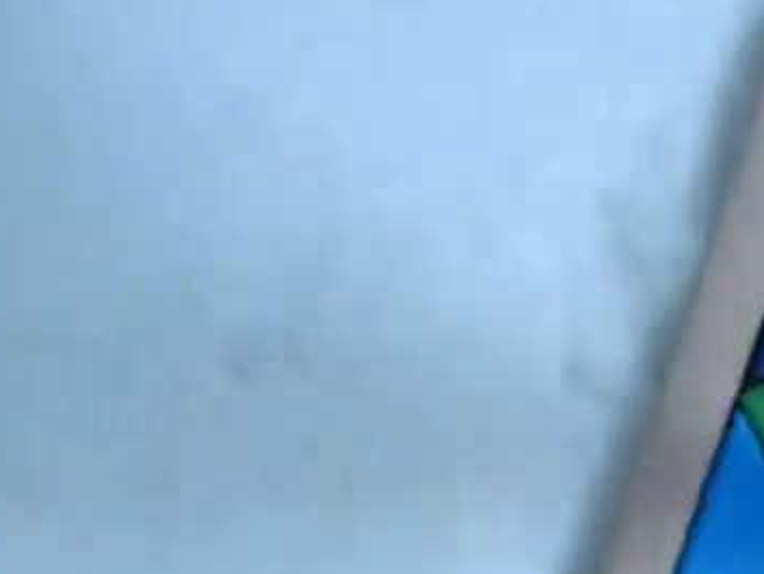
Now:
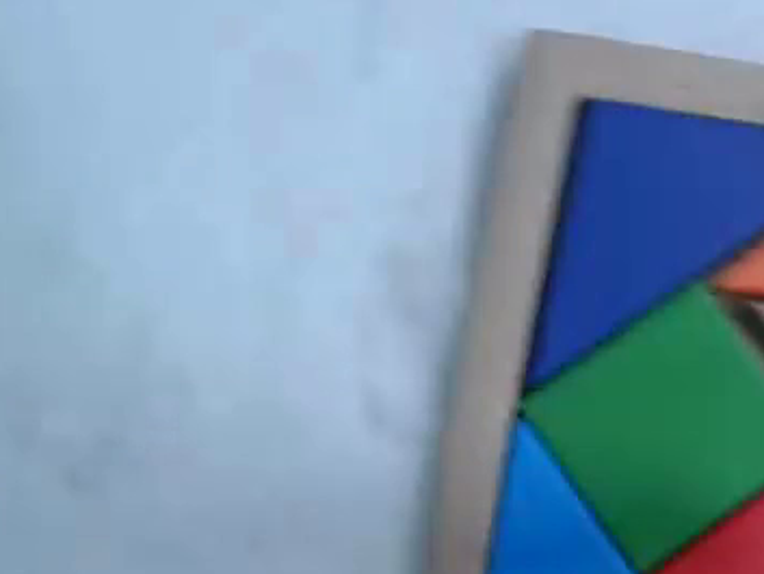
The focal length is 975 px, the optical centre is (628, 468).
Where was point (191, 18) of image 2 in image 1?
out of view
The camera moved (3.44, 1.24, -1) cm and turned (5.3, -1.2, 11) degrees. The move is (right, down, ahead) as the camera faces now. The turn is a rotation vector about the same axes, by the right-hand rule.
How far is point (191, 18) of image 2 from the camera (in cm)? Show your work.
Match in image 1: out of view, so can't triangulate
Depth ~ 16.5 cm
